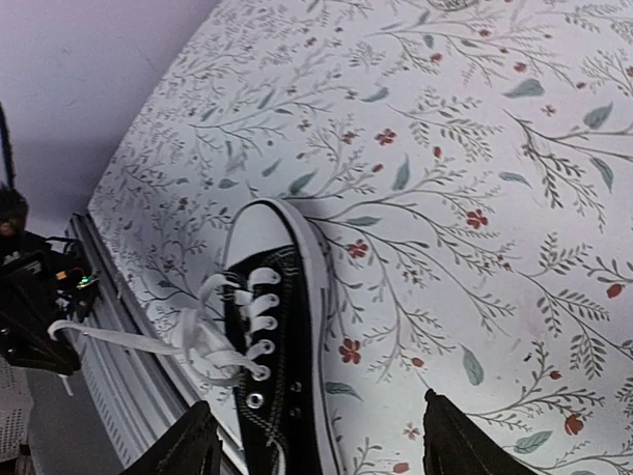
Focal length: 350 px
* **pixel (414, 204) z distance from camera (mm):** 244
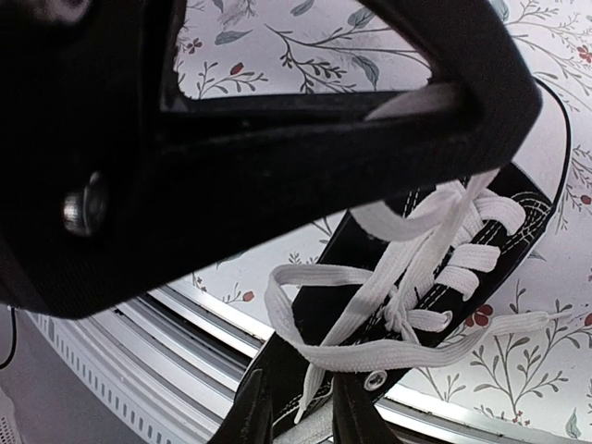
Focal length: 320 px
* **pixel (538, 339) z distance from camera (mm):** 135
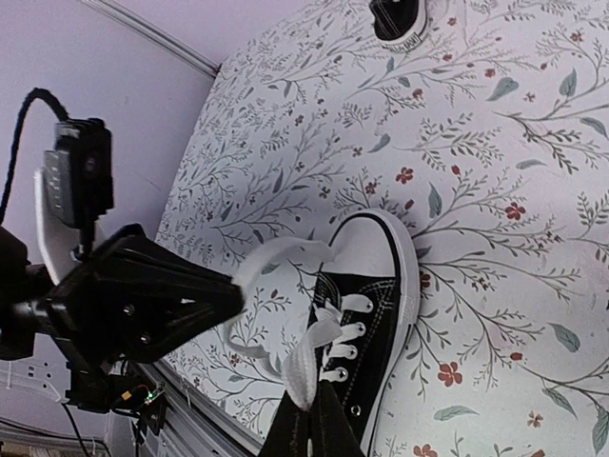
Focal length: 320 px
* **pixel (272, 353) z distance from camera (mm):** 312
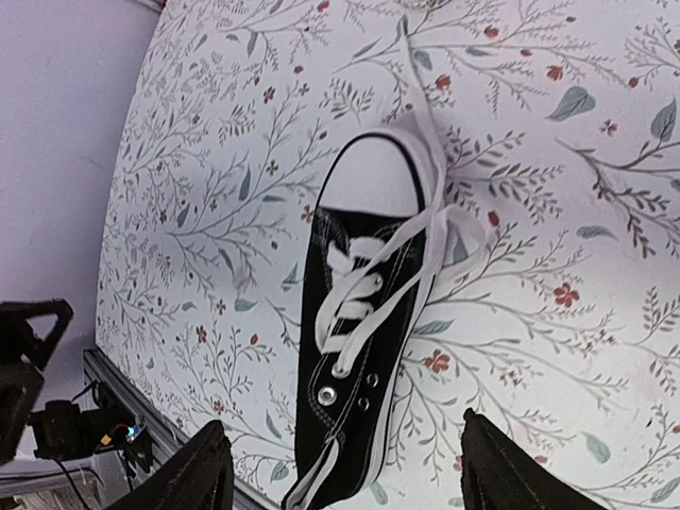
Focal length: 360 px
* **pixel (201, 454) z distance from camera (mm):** 74
